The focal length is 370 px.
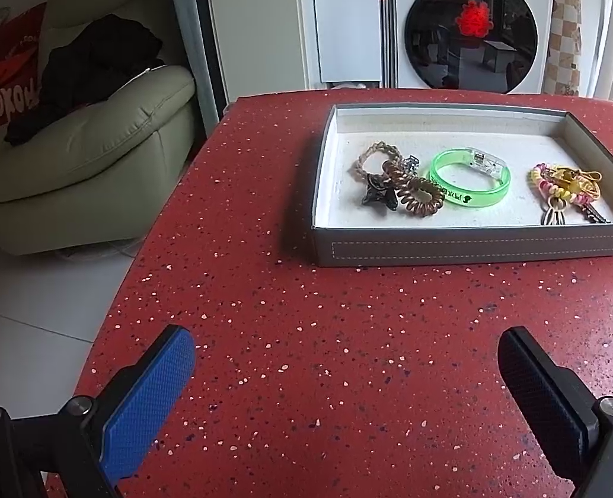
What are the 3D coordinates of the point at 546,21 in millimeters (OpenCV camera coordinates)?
(836, -805, 904)

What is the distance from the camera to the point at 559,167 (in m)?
0.287

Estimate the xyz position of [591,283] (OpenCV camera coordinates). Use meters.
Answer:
(0.208, 0.030, 0.209)

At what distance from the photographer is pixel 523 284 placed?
22.1 cm

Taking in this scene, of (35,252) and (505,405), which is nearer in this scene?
(505,405)

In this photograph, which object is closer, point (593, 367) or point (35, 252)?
point (593, 367)

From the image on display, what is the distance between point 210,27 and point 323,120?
2.404 ft

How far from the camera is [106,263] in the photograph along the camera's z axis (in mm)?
1126

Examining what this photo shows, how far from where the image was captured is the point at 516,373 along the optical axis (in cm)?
8.8

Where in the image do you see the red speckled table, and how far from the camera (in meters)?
[342,410], 0.185 meters

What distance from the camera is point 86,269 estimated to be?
3.664ft

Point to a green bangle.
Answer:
(469, 185)

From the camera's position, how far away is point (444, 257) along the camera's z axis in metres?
0.239

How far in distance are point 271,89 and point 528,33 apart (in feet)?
3.062

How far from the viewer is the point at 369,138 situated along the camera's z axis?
0.384m

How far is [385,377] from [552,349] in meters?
0.107

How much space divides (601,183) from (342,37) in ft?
3.681

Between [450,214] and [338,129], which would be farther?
[338,129]

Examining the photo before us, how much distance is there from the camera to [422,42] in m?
1.072
